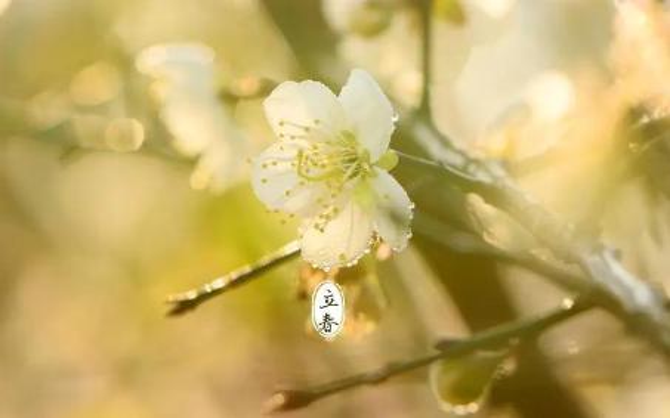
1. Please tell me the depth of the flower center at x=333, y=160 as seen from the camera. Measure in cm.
25.3
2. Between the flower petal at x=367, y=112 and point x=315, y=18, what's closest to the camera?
flower petal at x=367, y=112
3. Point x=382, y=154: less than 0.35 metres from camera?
Yes.
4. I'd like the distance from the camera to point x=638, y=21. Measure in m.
0.246
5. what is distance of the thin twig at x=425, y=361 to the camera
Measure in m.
0.229
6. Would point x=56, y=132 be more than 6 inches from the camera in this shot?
Yes.
